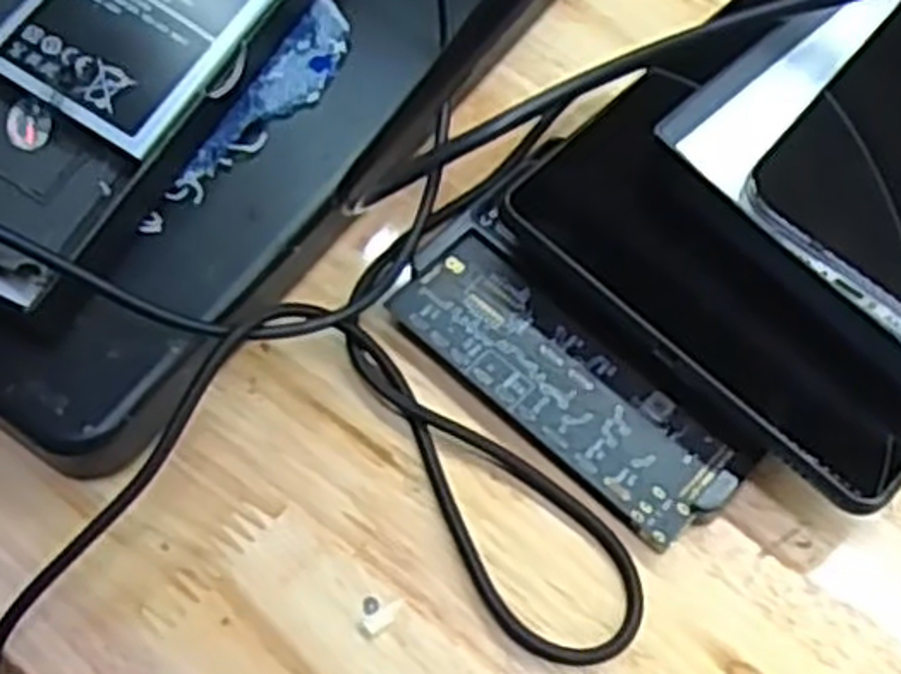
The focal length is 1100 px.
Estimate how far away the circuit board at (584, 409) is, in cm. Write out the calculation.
Edges: (427, 269), (712, 515)
Real size: about 10.0 cm
Size in the image = sqrt((712 - 427)^2 + (515 - 269)^2) = 376 px
Depth = focal length * real size / size in the image = 1100 * 10.0 / 376 = 29.3 cm
